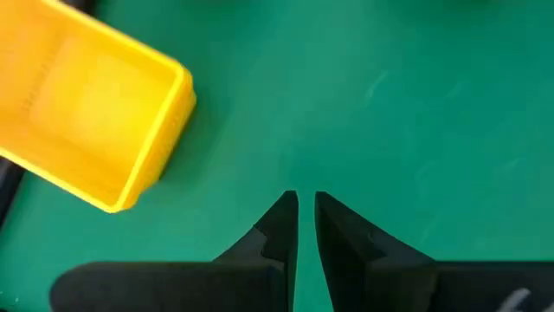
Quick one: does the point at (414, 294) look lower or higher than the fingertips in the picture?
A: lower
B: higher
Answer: A
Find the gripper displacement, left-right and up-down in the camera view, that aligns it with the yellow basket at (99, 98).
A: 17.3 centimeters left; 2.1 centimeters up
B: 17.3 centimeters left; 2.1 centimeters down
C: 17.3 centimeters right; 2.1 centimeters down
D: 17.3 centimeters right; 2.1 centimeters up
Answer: A
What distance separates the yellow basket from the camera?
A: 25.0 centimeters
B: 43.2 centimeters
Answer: A
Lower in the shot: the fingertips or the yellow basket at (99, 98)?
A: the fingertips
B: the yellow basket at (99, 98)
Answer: A
